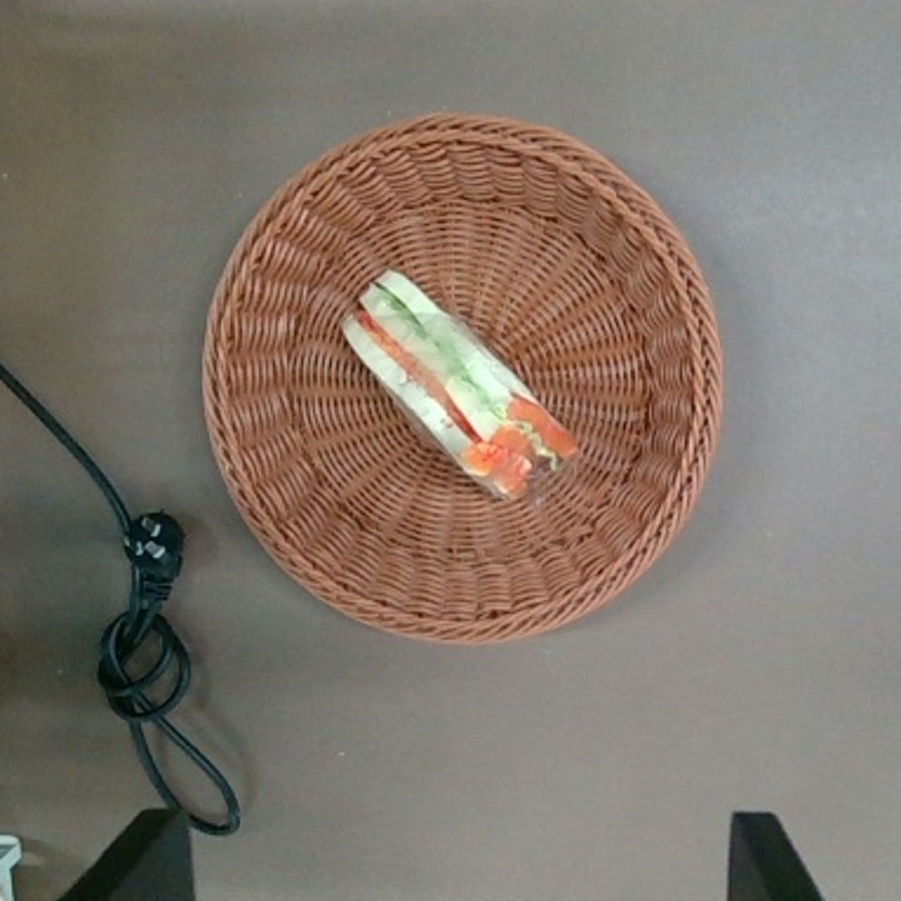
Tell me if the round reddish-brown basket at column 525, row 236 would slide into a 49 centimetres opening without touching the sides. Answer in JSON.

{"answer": true}

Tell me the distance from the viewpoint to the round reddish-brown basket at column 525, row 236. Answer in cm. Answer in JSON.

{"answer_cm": 53.2}

